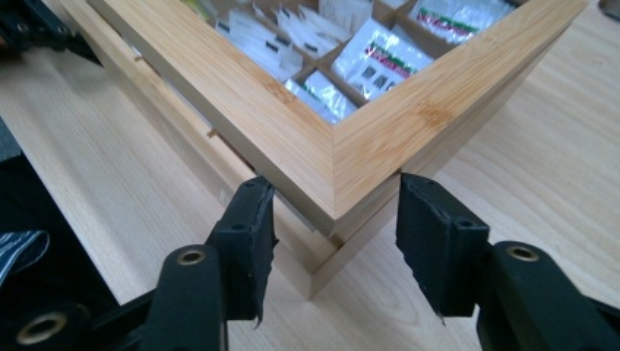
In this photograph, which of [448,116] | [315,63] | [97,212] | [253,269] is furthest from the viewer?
[97,212]

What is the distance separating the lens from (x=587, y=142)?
9.70 inches

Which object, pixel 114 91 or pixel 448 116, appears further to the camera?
pixel 114 91

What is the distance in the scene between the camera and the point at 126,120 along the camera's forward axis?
0.243m

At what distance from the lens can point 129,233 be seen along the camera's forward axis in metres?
0.201

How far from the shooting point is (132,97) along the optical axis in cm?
22.8

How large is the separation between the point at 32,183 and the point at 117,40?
8.32 inches

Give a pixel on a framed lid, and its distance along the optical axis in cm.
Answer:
(242,94), 10.6 cm

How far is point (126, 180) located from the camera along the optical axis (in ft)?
0.718

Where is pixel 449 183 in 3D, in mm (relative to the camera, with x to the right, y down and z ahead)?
(100, 6, 225)

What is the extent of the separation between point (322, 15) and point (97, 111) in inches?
7.40

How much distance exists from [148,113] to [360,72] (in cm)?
14.2

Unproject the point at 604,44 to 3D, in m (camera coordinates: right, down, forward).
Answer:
(0.283, -0.125, 0.304)

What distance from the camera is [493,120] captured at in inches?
9.97

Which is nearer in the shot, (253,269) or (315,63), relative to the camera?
(253,269)

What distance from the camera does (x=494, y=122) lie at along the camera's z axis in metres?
0.252

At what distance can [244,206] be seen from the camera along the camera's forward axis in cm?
8.1

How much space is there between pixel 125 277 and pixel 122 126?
0.116m
